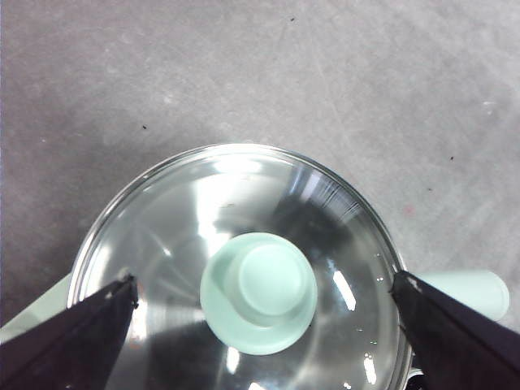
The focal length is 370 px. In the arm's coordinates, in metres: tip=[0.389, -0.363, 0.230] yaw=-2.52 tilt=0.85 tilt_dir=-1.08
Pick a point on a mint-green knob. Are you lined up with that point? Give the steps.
Mint-green knob: at (260, 289)
Going straight down, the gripper lands at: (265, 291)
Error right in the picture: about -0.001 m
Error up in the picture: about 0.000 m
Picture right, in the arm's axes = (cos(yaw), sin(yaw)) = (cos(-2.52), sin(-2.52)) = (-0.813, -0.582)
Picture up, in the arm's axes = (-sin(yaw), cos(yaw)) = (0.582, -0.813)
Move = error right * picture right + error up * picture up = -0.001 * (-0.813, -0.582) + 0.000 * (0.582, -0.813) = (0.001, 0.001) m
Goal = tip + move = (0.389, -0.363) + (0.001, 0.001) = (0.390, -0.362) m
Length of the move = sqrt(0.001^2 + 0.001^2) = 0.001 m
Lined up (within 0.02 m)? 0.001 < 0.02, so yes
